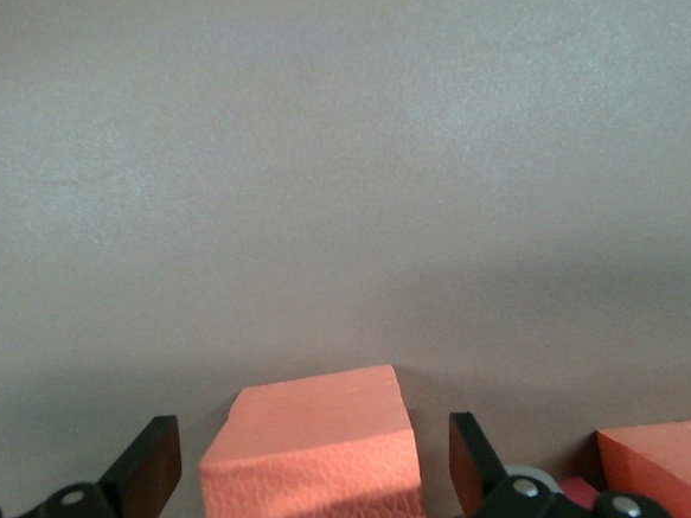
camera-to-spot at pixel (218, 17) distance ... 0.177 meters.
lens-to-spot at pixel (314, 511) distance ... 0.120 meters.
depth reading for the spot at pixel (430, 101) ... 0.176 meters.
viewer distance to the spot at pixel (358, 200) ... 0.179 meters.
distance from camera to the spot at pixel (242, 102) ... 0.178 meters.
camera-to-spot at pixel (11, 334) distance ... 0.187 meters.
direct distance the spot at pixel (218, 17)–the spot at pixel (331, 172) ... 0.075 meters.
